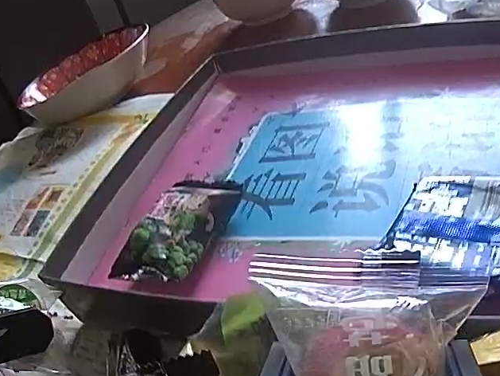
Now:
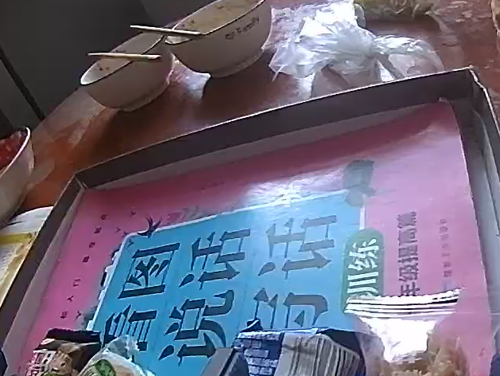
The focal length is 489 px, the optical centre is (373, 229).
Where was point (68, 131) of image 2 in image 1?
[181, 38]
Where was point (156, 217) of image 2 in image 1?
[300, 101]
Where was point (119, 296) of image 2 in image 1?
[259, 161]
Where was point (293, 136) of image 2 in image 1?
[448, 51]
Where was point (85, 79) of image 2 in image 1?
out of view
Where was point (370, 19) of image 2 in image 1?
out of view
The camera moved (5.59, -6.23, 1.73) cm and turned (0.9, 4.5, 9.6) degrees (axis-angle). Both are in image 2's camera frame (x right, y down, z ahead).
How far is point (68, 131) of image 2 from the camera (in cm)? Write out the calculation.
Match in image 1: (181, 38)
Lens distortion: too large to triangulate
Depth by eye ≈ 52.0 cm
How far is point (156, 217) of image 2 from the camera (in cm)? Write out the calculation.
Match in image 1: (300, 101)
Lens distortion: too large to triangulate
Depth by eye ≈ 30.4 cm
